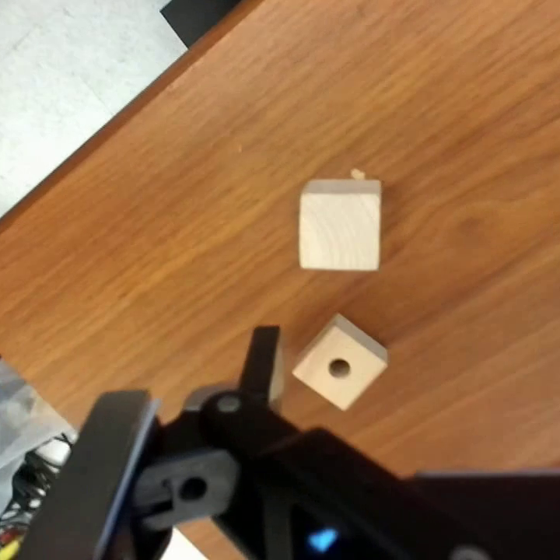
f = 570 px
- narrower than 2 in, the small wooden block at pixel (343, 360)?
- yes
